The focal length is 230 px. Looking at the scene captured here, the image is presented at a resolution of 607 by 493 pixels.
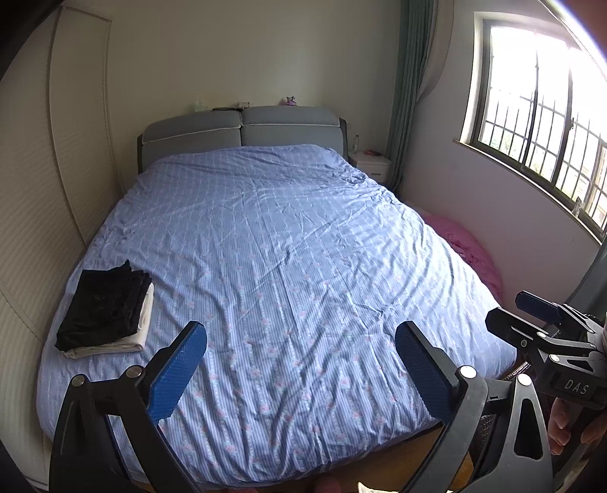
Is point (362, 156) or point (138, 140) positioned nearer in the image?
point (138, 140)

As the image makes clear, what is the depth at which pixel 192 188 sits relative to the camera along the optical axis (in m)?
1.21

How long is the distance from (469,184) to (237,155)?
1.80 metres

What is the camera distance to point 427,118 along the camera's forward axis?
1.65m

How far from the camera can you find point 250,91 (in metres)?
1.72

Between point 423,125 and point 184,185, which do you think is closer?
point 184,185

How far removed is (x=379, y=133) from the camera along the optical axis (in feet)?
7.39

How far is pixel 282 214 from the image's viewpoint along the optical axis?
39.69 inches

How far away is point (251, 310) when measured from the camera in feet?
2.01

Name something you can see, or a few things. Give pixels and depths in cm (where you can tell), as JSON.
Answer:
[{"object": "bed", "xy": [288, 235], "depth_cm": 88.8}, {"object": "green curtain", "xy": [405, 91], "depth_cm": 162.9}, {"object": "barred window", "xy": [538, 114]}, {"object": "louvred wardrobe", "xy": [34, 212]}, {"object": "folded white garment", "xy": [146, 315], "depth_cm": 55.7}, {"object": "white nightstand", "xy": [371, 165], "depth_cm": 215.7}]

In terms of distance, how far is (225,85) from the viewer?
1613 mm

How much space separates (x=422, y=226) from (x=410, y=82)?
5.269ft

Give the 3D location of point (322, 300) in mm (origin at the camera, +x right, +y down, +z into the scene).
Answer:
(63, 122, 659)

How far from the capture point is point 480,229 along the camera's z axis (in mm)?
1405

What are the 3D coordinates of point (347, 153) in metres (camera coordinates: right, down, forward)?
(0.459, -1.016, 2.086)

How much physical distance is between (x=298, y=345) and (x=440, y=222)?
5.566ft

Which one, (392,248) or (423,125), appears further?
(423,125)

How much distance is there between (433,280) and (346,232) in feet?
1.30
